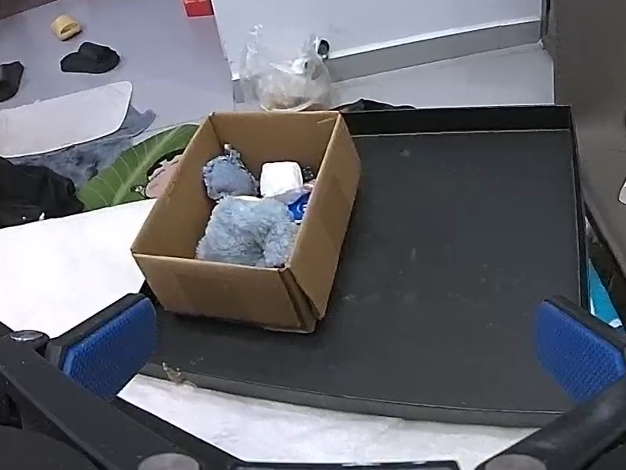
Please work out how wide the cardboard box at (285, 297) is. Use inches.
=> Roughly 6.9 inches.
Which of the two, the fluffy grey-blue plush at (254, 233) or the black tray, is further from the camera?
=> The black tray is deeper.
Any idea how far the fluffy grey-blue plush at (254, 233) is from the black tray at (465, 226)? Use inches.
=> It's about 8.1 inches.
